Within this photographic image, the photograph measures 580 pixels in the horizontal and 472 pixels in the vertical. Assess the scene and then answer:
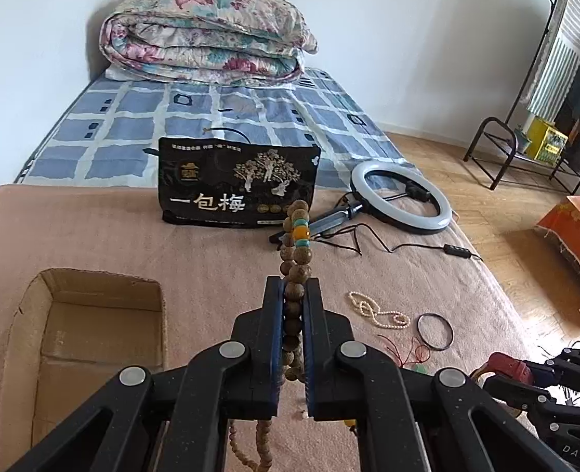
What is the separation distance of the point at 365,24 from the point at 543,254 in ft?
5.040

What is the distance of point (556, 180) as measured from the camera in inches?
91.43

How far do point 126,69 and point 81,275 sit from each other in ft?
2.769

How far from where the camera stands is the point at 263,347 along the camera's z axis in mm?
86

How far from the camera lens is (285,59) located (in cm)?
99.1

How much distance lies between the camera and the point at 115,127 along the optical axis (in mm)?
668

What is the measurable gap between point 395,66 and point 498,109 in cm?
101.8

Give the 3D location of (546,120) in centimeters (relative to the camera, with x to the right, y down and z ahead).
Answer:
(173.0, -71.7, 153.0)

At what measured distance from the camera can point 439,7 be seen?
1.304 metres

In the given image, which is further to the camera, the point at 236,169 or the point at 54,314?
the point at 236,169

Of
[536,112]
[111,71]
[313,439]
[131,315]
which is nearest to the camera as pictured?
[313,439]

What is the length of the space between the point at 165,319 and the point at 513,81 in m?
2.549

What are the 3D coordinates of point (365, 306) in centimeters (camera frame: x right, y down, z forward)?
(11.1, 10.7, 46.3)

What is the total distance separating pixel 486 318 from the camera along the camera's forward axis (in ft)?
1.593

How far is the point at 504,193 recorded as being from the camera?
170.5 centimetres

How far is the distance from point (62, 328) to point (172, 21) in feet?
2.978

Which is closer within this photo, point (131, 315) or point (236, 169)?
point (131, 315)

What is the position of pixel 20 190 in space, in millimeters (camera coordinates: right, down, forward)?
(-474, -64, 411)

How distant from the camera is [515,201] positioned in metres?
1.667

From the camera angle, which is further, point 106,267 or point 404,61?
point 404,61

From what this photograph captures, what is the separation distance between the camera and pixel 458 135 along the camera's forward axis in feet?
6.544

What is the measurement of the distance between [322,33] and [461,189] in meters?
1.102

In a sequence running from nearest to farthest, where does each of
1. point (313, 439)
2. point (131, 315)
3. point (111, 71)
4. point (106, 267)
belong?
point (313, 439), point (131, 315), point (106, 267), point (111, 71)
